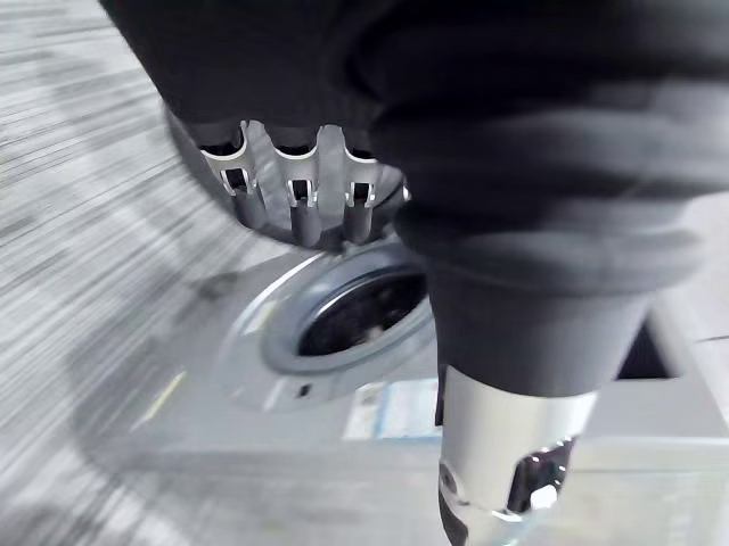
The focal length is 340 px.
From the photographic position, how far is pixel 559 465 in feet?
0.267

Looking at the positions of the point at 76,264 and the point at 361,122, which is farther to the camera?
the point at 76,264

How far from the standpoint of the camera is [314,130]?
128 millimetres

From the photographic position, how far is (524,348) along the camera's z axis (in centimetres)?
6.5

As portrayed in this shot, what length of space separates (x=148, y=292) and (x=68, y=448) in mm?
273

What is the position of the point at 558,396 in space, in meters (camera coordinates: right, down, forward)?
(0.037, 0.022, 0.068)

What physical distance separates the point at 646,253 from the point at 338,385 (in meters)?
0.367

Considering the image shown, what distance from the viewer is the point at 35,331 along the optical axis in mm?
511

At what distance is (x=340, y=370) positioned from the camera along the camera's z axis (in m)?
0.409

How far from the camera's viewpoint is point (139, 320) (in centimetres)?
62.9

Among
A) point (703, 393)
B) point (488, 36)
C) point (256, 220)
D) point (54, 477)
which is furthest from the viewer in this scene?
point (54, 477)

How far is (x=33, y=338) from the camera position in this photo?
50.7cm

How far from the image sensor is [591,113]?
4.5 centimetres

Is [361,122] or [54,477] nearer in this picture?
[361,122]

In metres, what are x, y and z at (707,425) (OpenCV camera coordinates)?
(0.212, 0.090, 0.213)

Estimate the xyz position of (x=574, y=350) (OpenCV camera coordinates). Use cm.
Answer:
(3.7, 1.2, 6.3)

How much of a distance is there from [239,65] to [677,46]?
0.071m

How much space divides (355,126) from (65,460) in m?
0.687

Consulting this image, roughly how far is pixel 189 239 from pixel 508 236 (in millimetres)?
812

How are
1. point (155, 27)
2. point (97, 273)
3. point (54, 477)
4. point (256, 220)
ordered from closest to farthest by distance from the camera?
point (155, 27) → point (256, 220) → point (54, 477) → point (97, 273)

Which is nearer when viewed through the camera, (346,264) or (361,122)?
(361,122)

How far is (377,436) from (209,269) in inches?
23.88

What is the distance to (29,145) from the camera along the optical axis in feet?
1.792
